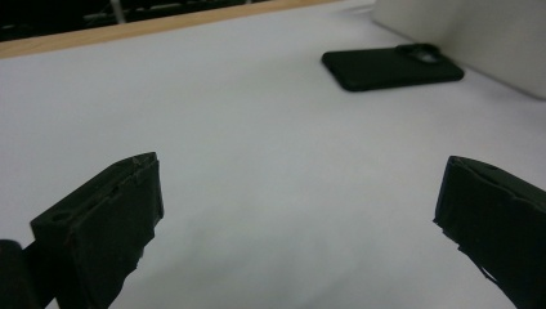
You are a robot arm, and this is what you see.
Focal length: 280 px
What's the depth of pixel (166, 97) in this frame? Reply in plain English. From the lens, pixel (166, 97) is about 27.4cm away.
Which of the case near (477, 44) and pixel (209, 242) is at the greater distance from the camera? Reply in plain English. Ranking the case near (477, 44) and pixel (209, 242) by depth, the farther comes out as the case near (477, 44).
distance camera pixel (331, 187)
Reply in plain English. The depth of pixel (331, 187) is 21.2cm.
Pixel (453, 290) is how far from the camera? Reply in plain English. In camera coordinates, pixel (453, 290) has a depth of 16.6cm.
From where the camera sits, does pixel (85, 34) lie nearer than pixel (334, 63)? (Y/N) N
